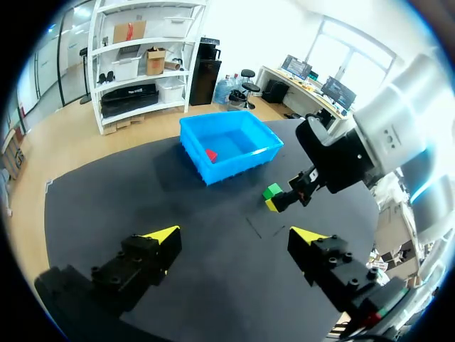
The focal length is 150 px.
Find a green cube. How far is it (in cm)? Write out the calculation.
Position in the image: (274, 189)
Opposite edges: (263, 195), (279, 186)
Apparent size = sqrt((279 - 263)**2 + (195 - 186)**2) = 18 px
True size ~ 4.3 cm
Distance = focal length * true size / apparent size = 150 * 4.3 / 18 = 35.8 cm
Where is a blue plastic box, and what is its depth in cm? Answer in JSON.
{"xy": [244, 142], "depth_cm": 44.6}
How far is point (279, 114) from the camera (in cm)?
247.9
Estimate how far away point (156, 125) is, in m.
1.451
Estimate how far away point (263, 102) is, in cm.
263.7
